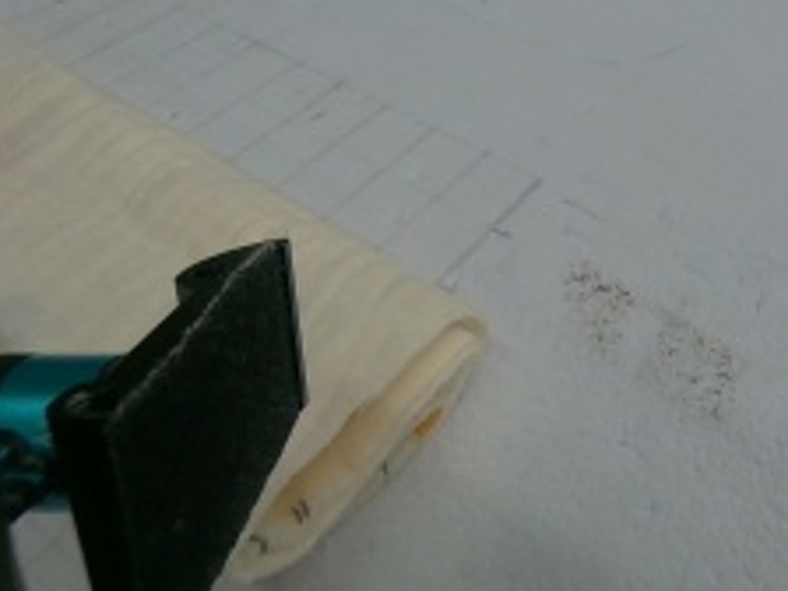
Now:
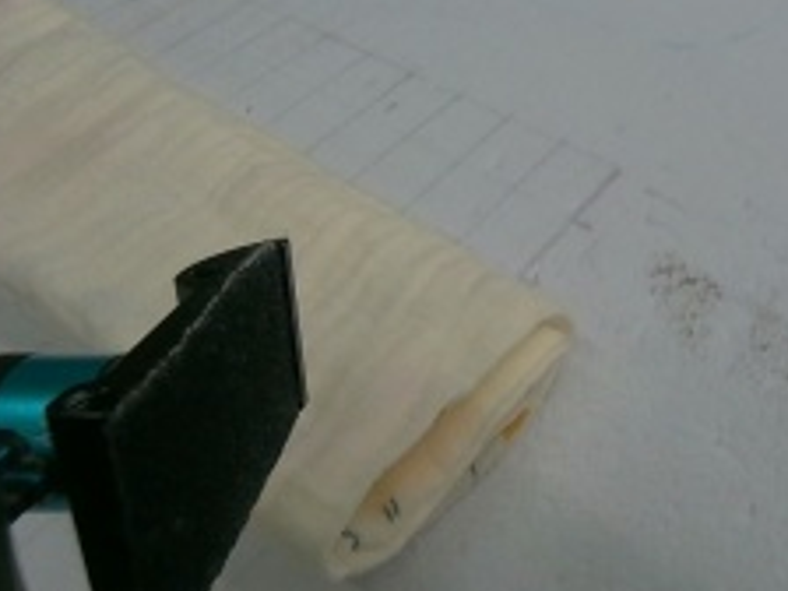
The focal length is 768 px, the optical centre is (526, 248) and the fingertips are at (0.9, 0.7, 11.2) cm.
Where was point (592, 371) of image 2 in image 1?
[506, 374]
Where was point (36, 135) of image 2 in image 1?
out of view
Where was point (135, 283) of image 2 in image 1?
[51, 290]
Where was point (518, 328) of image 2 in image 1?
[429, 330]
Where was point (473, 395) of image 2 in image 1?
[383, 397]
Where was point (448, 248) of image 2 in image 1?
[366, 254]
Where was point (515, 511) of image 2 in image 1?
[423, 511]
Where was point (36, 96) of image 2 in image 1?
out of view
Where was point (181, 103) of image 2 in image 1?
[102, 109]
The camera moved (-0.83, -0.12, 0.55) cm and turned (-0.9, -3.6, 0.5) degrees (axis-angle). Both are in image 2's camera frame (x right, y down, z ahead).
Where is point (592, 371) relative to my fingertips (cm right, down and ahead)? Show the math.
Match in image 1: (506, 374)
Lens distortion: small
With the camera's turn undone = (506, 374) rotated by (0.9, 3.6, -0.5) degrees = (555, 362)
Parallax in x = 555 - 592 = -37 px
Pixels from centre = 555 - 526 = 29 px
Depth = (focal length * move right - pixels from centre * move ahead) / parallax = (768 * (-0.83) - 29 * 0.55) / (-37) = (-637.44 - 15.95) / (-37) = -653.39 / (-37) = 17.7 cm
Right of the camera = (x - centre x) * depth / focal length = (592 - 526) * 17.7 / 768 = 1.5 cm
Down from the camera = (y - centre y) * depth / focal length = (371 - 248) * 17.7 / 768 = 2.8 cm
Offset = (right, down, depth) - fingertips = (1.5, 2.8, 17.7) - (0.9, 0.7, 11.2) = (0.6, 2.1, 6.5) cm
Would the fingertips close on that exact spot? no
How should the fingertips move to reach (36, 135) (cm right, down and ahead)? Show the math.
Match in image 1: out of view, so can't triangulate
Depth: about 19.5 cm
Right of the camera: about -12.6 cm
Down from the camera: about -2.9 cm
Offset = (right, down, depth) - fingertips = (-12.6, -2.9, 19.5) - (0.9, 0.7, 11.2) = (-13.5, -3.6, 8.3) cm
Would the fingertips close on that exact spot? no
